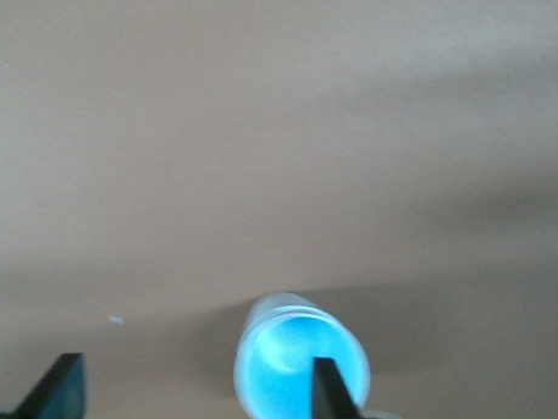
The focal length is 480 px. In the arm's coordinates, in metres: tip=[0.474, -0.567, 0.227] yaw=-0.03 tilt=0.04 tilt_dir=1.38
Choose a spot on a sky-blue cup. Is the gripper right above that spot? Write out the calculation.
Sky-blue cup: at (289, 332)
Going straight down, the gripper lands at: (213, 272)
Gap right in the picture ≈ 0.058 m
Gap up in the picture ≈ -0.043 m
Picture right, in the arm's axes = (cos(yaw), sin(yaw)) = (cos(-0.03), sin(-0.03)) = (1.000, -0.030)
Picture up, in the arm's axes = (-sin(yaw), cos(yaw)) = (0.030, 1.000)
Move = gap right * picture right + gap up * picture up = 0.058 * (1.000, -0.030) + (-0.043) * (0.030, 1.000) = (0.057, -0.045) m
Goal = tip + move = (0.474, -0.567) + (0.057, -0.045) = (0.531, -0.612) m
Length of the move = sqrt(0.057^2 + (-0.045)^2) = 0.073 m
Lined up (within 0.02 m)? 0.073 >= 0.02, so no
